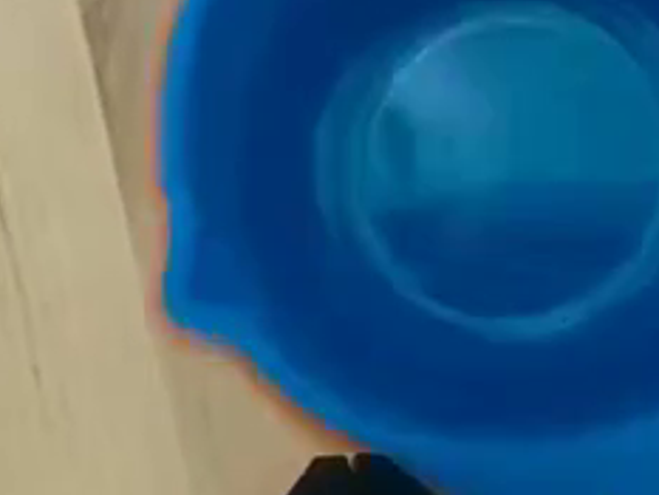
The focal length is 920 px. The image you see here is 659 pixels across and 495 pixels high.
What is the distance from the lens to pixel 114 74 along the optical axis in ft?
0.581

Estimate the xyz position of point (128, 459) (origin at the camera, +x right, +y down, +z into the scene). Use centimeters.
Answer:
(-3.8, 4.0, 16.9)

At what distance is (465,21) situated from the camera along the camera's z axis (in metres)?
0.144

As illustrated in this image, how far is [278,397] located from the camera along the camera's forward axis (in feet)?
0.546

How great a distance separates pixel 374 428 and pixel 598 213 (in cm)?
5.5

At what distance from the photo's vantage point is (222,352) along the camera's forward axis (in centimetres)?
16.8

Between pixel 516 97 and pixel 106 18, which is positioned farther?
pixel 106 18

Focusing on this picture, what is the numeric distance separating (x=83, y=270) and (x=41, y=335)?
0.015 metres

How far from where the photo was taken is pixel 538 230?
5.62 inches

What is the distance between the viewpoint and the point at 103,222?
17.5 cm

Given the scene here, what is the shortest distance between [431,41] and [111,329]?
79 mm

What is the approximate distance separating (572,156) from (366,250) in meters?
0.034

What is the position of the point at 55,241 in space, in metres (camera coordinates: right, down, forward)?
(-0.053, -0.001, 0.176)

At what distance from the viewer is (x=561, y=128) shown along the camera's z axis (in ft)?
0.470

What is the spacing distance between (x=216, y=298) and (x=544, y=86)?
0.063 metres

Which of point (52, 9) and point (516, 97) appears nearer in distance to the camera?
point (516, 97)

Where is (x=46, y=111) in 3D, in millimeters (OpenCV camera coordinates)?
(-55, -26, 179)

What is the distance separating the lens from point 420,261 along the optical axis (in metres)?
0.146

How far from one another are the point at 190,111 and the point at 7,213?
7.9cm

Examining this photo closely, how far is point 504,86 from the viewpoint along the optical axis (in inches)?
5.71
